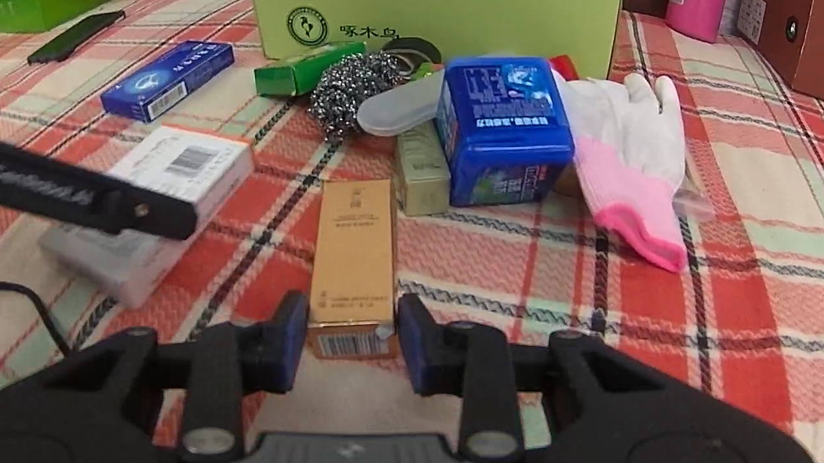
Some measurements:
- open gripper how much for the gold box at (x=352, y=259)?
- 3.0cm or so.
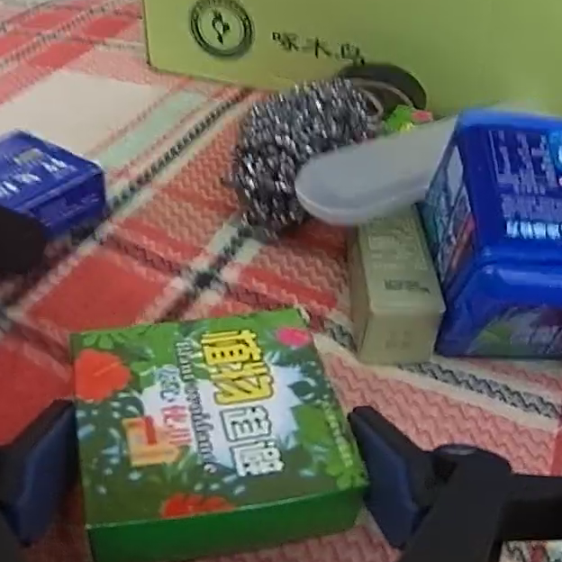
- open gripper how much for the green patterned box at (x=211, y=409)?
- 5.3cm or so.
